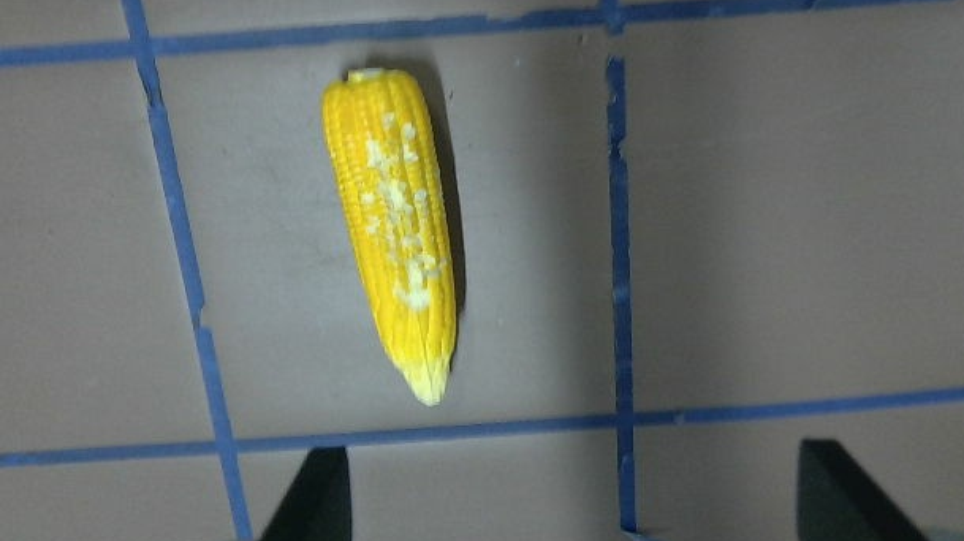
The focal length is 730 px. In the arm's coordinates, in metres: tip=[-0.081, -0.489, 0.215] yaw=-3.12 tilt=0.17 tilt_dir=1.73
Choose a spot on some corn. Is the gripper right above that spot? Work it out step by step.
Corn: pixel (377, 130)
Spot straight below the gripper: (525, 179)
Gap right in the picture ≈ -0.070 m
Gap up in the picture ≈ 0.037 m
Picture right, in the arm's axes = (cos(yaw), sin(yaw)) = (cos(-3.12), sin(-3.12)) = (-1.000, -0.022)
Picture up, in the arm's axes = (-sin(yaw), cos(yaw)) = (0.022, -1.000)
Move = gap right × picture right + gap up × picture up = -0.070 × (-1.000, -0.022) + 0.037 × (0.022, -1.000) = (0.071, -0.035) m
New position = tip + move = (-0.081, -0.489) + (0.071, -0.035) = (-0.010, -0.524) m
Distance to move = √(0.071² + (-0.035)²) = 0.079 m
Lined up (within 0.02 m)? 0.079 ≥ 0.02, so no
